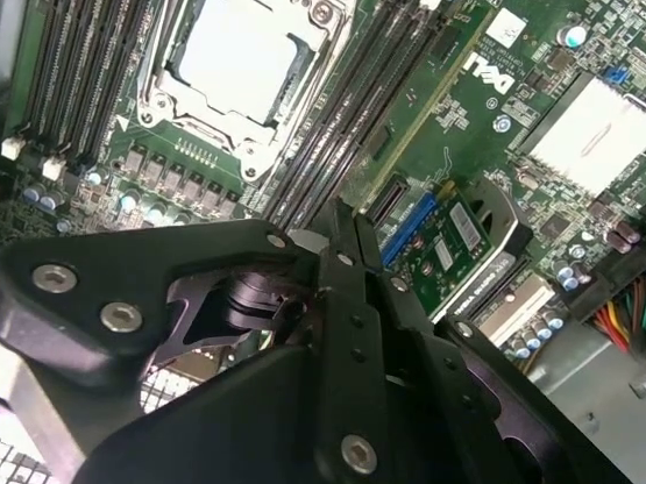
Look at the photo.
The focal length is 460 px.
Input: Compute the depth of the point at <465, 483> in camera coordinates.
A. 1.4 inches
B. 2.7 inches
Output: B
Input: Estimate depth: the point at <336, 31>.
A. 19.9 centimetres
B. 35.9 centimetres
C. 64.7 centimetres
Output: A
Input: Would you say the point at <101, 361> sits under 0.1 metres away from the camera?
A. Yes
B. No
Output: A
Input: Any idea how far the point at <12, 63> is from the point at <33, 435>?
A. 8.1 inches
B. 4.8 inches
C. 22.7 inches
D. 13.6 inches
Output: A
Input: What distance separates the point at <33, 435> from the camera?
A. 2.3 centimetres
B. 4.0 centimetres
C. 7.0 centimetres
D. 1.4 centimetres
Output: C
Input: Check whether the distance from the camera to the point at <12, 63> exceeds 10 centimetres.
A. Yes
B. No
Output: A
